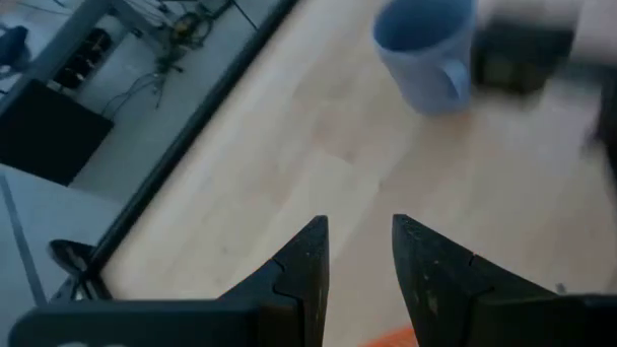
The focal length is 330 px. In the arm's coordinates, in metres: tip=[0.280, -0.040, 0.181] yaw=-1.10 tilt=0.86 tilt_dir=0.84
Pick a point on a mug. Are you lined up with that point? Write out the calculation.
Mug: at (424, 22)
Where the gripper would land if it went straight down: (434, 283)
Offset right in the picture ≈ 0.031 m, ignoring height (the point only appears left of the landing spot because of the viewpoint)
Offset up in the picture ≈ 0.230 m
Picture right, in the arm's axes = (cos(yaw), sin(yaw)) = (cos(-1.10), sin(-1.10)) = (0.454, -0.891)
Picture up, in the arm's axes = (-sin(yaw), cos(yaw)) = (0.891, 0.454)
Move = offset right * picture right + offset up * picture up = 0.031 * (0.454, -0.891) + 0.230 * (0.891, 0.454) = (0.219, 0.077) m
Goal = tip + move = (0.280, -0.040) + (0.219, 0.077) = (0.499, 0.037) m
Distance to move = sqrt(0.219^2 + 0.077^2) = 0.232 m
Lined up (within 0.02 m)? 0.232 >= 0.02, so no
